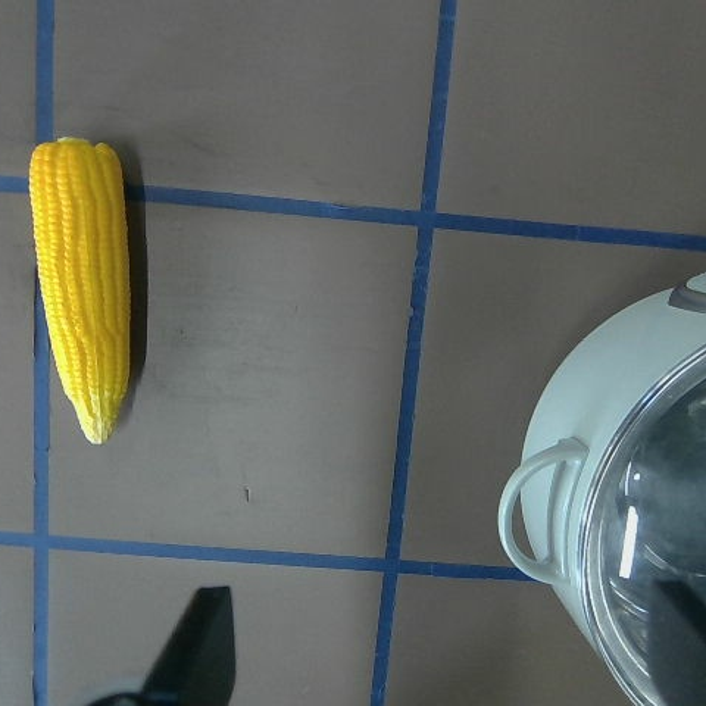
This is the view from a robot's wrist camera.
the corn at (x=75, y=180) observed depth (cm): 38.4
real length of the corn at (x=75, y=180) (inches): 7.2
